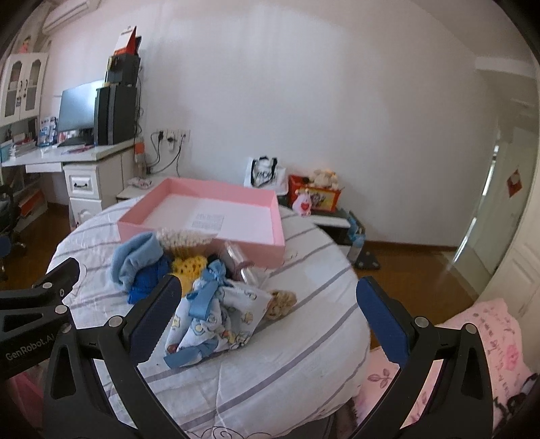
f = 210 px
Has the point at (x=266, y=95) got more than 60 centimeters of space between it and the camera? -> yes
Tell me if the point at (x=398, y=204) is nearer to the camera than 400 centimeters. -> yes
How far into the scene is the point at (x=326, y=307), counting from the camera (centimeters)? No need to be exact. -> 27
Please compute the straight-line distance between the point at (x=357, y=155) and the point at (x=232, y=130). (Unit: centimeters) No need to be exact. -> 95
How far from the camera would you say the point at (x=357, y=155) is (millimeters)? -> 1449
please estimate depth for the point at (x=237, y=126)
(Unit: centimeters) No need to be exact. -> 130
